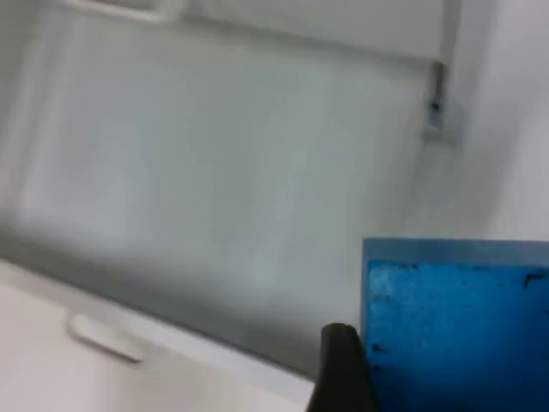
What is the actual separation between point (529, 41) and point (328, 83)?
139 millimetres

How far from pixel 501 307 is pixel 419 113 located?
0.246 meters

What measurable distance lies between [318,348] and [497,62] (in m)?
0.220

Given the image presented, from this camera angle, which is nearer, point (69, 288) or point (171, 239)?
point (69, 288)

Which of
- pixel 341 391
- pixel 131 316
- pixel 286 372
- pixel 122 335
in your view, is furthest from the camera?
pixel 122 335

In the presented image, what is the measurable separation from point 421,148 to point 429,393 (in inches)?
10.60

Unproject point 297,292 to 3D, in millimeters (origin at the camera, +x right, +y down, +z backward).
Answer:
(16, 47, -343)

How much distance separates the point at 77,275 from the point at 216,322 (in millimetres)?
110

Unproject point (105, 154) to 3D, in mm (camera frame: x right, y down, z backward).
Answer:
(-127, -51, -397)

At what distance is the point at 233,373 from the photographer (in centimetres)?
29.2

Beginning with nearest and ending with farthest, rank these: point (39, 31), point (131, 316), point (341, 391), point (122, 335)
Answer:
point (341, 391) < point (131, 316) < point (122, 335) < point (39, 31)

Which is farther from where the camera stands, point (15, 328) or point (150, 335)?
point (15, 328)

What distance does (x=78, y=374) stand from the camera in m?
0.360

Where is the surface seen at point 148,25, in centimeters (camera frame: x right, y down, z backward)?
(-8.6, -13.5, -36.4)

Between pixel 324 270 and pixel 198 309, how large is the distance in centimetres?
8.9

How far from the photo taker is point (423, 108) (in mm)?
314

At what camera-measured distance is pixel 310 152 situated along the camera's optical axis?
36.3cm

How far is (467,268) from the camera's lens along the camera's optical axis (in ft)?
0.320

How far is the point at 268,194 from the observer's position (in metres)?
0.363

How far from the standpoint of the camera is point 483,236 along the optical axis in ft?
1.069

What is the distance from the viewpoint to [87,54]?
16.15 inches

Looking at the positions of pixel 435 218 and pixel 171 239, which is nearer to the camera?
pixel 435 218

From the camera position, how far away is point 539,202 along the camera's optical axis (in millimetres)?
323
